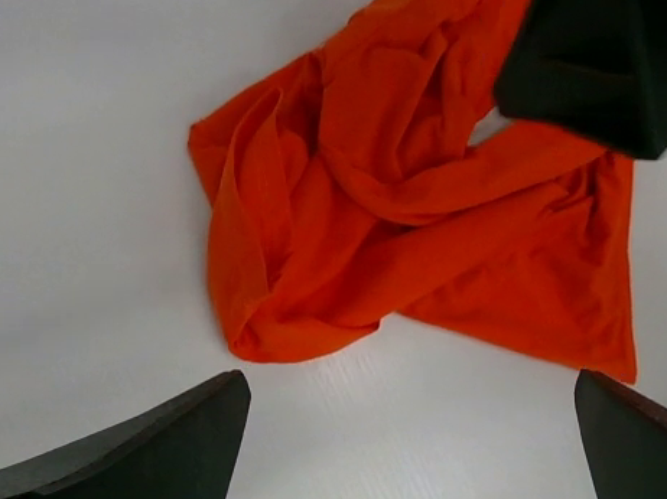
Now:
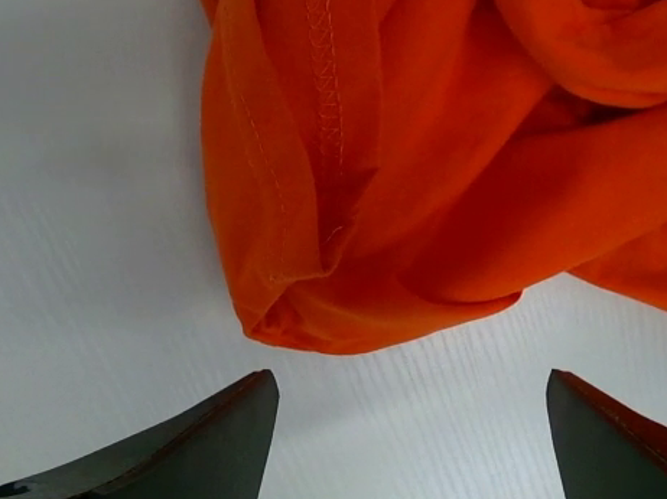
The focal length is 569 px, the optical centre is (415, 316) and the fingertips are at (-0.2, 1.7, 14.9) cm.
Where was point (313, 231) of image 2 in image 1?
[264, 278]
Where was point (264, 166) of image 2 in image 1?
[241, 255]
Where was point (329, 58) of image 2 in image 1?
[268, 207]
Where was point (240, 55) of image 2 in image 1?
[230, 208]
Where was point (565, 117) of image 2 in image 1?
[385, 234]
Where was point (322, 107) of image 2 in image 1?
[266, 228]
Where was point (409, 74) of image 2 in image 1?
[304, 215]
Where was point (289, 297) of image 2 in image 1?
[253, 325]
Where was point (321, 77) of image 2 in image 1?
[265, 215]
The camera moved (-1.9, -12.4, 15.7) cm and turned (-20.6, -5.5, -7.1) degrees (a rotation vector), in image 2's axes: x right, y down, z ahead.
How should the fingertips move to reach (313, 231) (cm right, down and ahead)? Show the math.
In image 1: (264, 278)
Lens distortion: small
With the camera's turn undone = (264, 278) rotated by (20.6, 5.5, 7.1) degrees = (329, 44)
Disparity in y = 44 - 231 = -187 px
Pixels from centre = 44 - 316 = -272 px
Depth = (focal length * move down - pixels from centre * move ahead) / disparity = (569 * (-12.4) - (-272) * 15.7) / (-187) = (-7055.6 - (-4270.4)) / (-187) = -2785.2 / (-187) = 14.9 cm
Right of the camera = (x - centre x) * depth / focal length = (313 - 415) * 14.9 / 569 = -2.7 cm
Down from the camera = (y - centre y) * depth / focal length = (231 - 316) * 14.9 / 569 = -2.2 cm
Offset = (right, down, depth) - fingertips = (-2.7, -2.2, 14.9) - (-0.2, 1.7, 14.9) = (-2.5, -3.9, 0.0) cm
Would closing now pinch that exact spot? no
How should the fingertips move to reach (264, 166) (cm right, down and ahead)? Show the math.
In image 1: (241, 255)
Lens distortion: small
With the camera's turn undone = (241, 255) rotated by (20.6, 5.5, 7.1) degrees = (306, 14)
Disparity in y = 14 - 166 = -152 px
Pixels from centre = 14 - 316 = -302 px
Depth = (focal length * move down - pixels from centre * move ahead) / disparity = (569 * (-12.4) - (-302) * 15.7) / (-152) = (-7055.6 - (-4741.4)) / (-152) = -2314.2 / (-152) = 15.2 cm
Right of the camera = (x - centre x) * depth / focal length = (264 - 415) * 15.2 / 569 = -4.0 cm
Down from the camera = (y - centre y) * depth / focal length = (166 - 316) * 15.2 / 569 = -4.0 cm
Offset = (right, down, depth) - fingertips = (-4.0, -4.0, 15.2) - (-0.2, 1.7, 14.9) = (-3.8, -5.7, 0.3) cm
Would closing now pinch that exact spot? no
